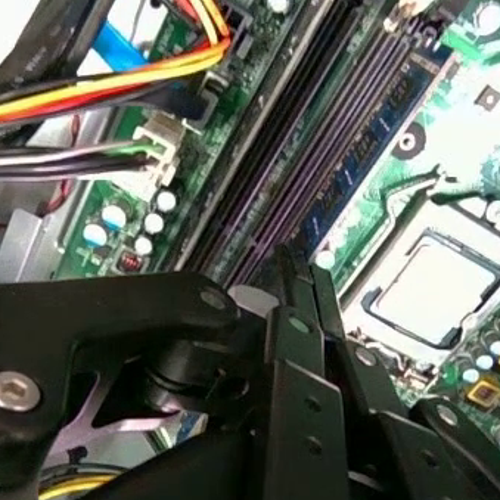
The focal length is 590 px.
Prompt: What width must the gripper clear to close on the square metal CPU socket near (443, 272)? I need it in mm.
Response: 54 millimetres

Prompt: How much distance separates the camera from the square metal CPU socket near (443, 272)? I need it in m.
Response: 0.199 metres

